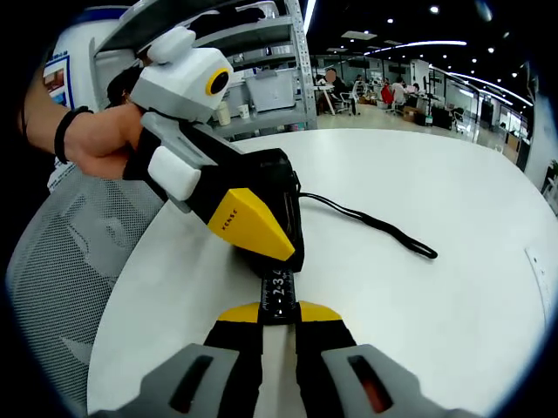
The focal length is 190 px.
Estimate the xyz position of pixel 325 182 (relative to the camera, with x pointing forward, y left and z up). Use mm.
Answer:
(247, -59, 45)

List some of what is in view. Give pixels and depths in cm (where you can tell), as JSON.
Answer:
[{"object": "blade", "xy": [279, 293], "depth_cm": 11.5}, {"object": "grey mesh chair", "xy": [62, 287]}]

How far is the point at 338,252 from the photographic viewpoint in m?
0.16

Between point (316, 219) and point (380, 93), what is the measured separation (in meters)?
5.62

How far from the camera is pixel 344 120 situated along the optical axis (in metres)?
3.22

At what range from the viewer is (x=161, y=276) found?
6.33 inches

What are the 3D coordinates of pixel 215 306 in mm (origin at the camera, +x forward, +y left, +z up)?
(133, 56, -77)

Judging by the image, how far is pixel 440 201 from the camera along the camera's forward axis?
183mm

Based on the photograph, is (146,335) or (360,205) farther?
(360,205)

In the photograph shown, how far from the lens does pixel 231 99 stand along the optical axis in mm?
954

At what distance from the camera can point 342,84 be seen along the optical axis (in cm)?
345.4

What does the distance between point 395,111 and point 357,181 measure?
16.680 ft

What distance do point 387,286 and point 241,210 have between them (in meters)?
0.13

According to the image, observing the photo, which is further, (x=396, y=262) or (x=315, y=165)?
(x=315, y=165)

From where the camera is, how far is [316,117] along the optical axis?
0.83 metres

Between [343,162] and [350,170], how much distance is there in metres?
0.03

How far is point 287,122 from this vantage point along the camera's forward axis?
84.8cm

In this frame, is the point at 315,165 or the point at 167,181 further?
the point at 315,165
